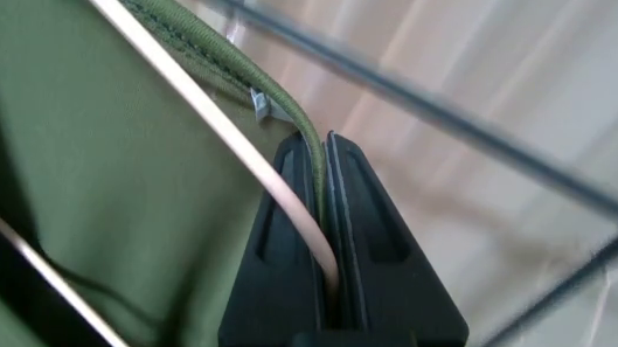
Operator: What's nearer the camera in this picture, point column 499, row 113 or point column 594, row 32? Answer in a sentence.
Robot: Point column 594, row 32 is the nearer one.
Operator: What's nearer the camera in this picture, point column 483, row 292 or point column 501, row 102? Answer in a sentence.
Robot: Point column 501, row 102 is the nearer one.
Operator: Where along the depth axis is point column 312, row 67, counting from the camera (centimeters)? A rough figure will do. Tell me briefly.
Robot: Roughly 66 cm from the viewpoint.
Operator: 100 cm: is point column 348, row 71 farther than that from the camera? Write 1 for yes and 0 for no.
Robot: 0
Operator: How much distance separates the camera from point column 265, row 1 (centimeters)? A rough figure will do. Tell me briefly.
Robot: Roughly 61 cm from the viewpoint.
